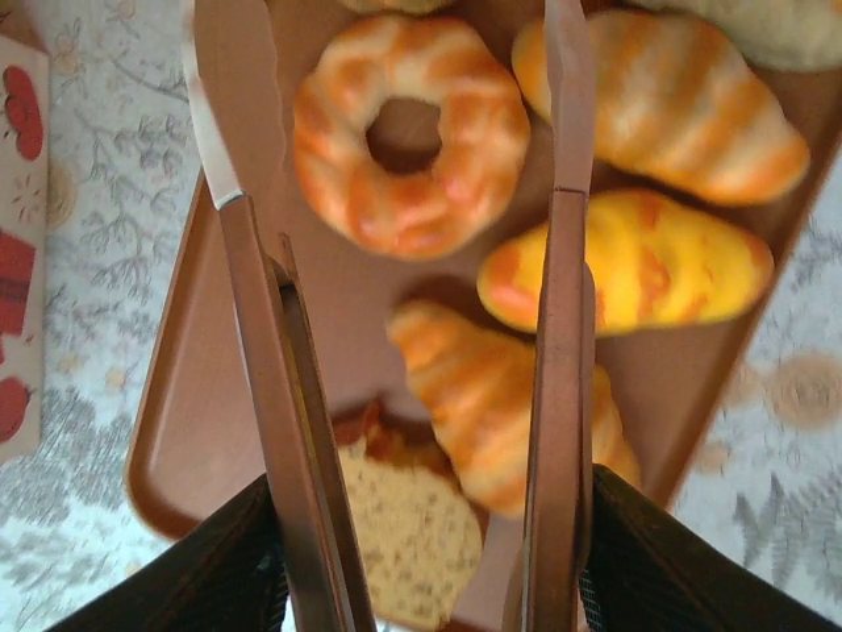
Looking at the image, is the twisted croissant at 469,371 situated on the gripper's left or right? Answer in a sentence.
Relative to my fingers, the twisted croissant at 469,371 is on my right.
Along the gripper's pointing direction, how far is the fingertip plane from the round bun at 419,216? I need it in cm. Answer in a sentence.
The fingertips would draw level with the round bun at 419,216 after a forward move of 14.9 cm.
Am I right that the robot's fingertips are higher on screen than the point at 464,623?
Yes.
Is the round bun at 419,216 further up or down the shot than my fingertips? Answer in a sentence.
In the shot, the round bun at 419,216 appears further up.
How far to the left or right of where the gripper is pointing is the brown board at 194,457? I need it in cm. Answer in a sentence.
To line the gripper up with the brown board at 194,457, it needs to move 12.7 cm to the left.
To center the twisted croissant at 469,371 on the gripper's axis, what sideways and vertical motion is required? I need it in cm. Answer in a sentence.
In the gripper frame, pointing the fingers straight at the twisted croissant at 469,371 calls for a shift of 1.7 cm to the right and 4.7 cm down.
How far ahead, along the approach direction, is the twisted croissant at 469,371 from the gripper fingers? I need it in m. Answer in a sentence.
The axial distance from the jaws to the twisted croissant at 469,371 is 0.116 m.
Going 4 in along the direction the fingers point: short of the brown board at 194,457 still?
Yes
